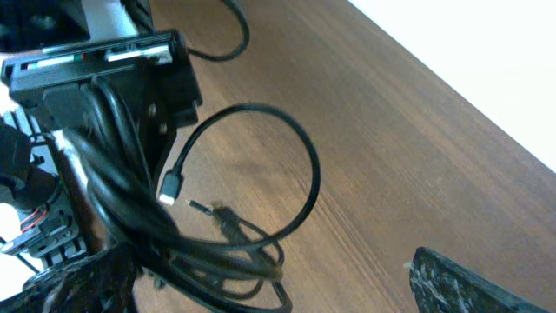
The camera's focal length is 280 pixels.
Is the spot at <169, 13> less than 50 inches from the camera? Yes
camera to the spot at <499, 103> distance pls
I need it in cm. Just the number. 54.7
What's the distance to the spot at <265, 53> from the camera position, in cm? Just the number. 63.6
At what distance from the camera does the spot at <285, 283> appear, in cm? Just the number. 42.1
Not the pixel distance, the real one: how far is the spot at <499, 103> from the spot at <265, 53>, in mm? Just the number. 486
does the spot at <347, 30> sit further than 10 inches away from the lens Yes
